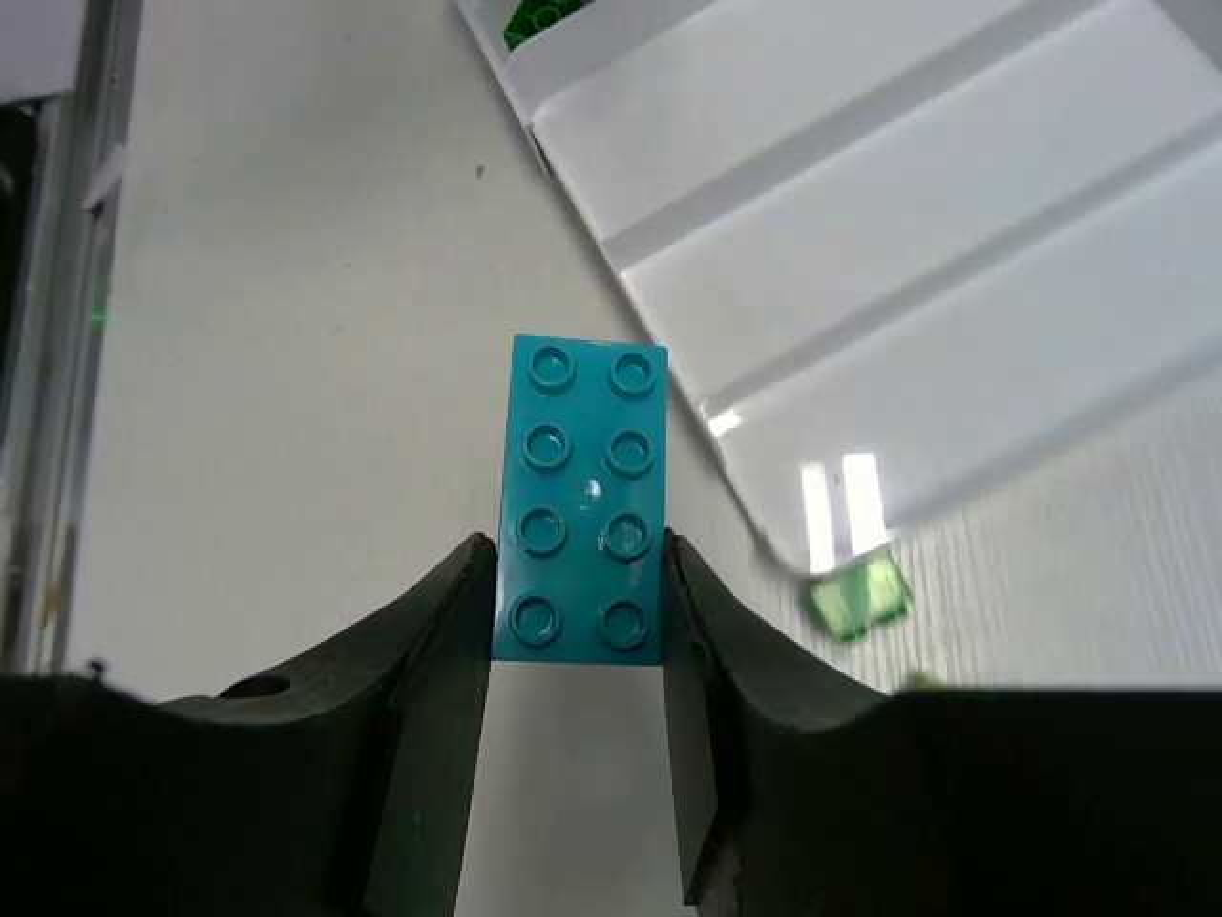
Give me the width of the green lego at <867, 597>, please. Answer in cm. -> Looks like 2 cm.
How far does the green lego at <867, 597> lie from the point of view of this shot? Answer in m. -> About 0.26 m.
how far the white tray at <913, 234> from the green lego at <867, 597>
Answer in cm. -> Somewhere around 16 cm.
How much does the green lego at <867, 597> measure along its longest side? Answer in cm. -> 3 cm.
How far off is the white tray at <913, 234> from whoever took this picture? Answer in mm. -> Somewhere near 316 mm.
